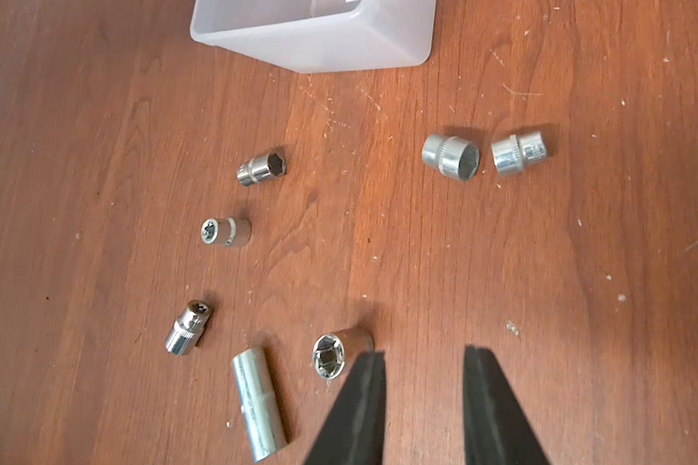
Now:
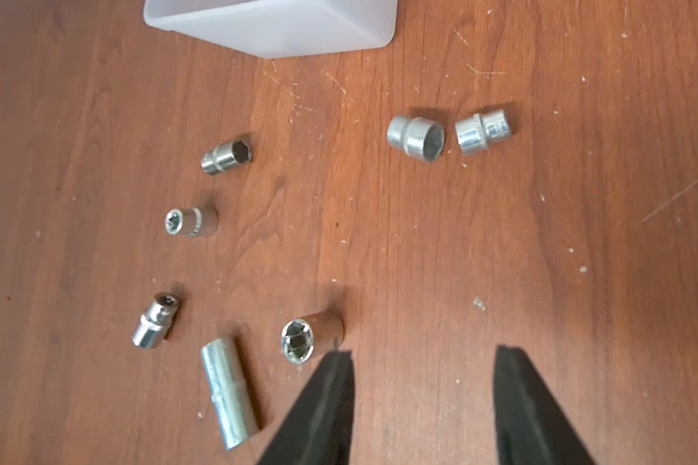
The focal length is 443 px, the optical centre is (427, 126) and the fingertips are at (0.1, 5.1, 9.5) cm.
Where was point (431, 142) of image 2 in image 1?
[466, 162]
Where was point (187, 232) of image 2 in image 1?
[221, 241]
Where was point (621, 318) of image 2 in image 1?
[661, 351]
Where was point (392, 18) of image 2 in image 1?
[429, 37]
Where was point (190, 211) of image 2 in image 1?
[224, 220]
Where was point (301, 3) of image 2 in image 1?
[343, 23]
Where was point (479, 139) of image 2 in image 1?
[515, 160]
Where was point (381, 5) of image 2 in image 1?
[419, 25]
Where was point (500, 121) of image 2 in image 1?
[537, 142]
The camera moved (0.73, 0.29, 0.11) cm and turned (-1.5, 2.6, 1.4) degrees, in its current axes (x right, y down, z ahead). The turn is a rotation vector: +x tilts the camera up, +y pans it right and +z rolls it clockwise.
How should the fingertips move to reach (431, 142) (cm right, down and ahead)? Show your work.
In image 1: (466, 162)
Lens distortion: small
Without the rotation = (466, 162) rotated by (1.5, -2.6, -1.4) degrees = (446, 150)
Disparity in x = 446 - 431 = 15 px
Pixels from centre = 446 - 427 = 19 px
Depth = (focal length * move right - pixels from centre * move ahead) / disparity = (443 * 0.73 - 19 * 0.11) / 15 = (323.39 - 2.09) / 15 = 321.3 / 15 = 21.4 cm
Right of the camera = (x - centre x) * depth / focal length = (431 - 427) * 21.4 / 443 = 0.2 cm
Down from the camera = (y - centre y) * depth / focal length = (142 - 126) * 21.4 / 443 = 0.8 cm
Offset = (right, down, depth) - fingertips = (0.2, 0.8, 21.4) - (0.1, 5.1, 9.5) = (0.1, -4.3, 11.9) cm
Is that point where the fingertips would close? no
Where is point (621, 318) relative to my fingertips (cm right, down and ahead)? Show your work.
In image 1: (661, 351)
Lens distortion: small
Without the rotation = (661, 351) rotated by (1.5, -2.6, -1.4) degrees = (638, 326)
Disparity in x = 638 - 621 = 17 px
Pixels from centre = 638 - 427 = 211 px
Depth = (focal length * move right - pixels from centre * move ahead) / disparity = (443 * 0.73 - 211 * 0.11) / 17 = (323.39 - 23.21) / 17 = 300.18 / 17 = 17.7 cm
Right of the camera: about 7.7 cm
Down from the camera: about 7.1 cm
Offset = (right, down, depth) - fingertips = (7.7, 7.1, 17.7) - (0.1, 5.1, 9.5) = (7.6, 2.0, 8.2) cm
Is that point where the fingertips would close? no
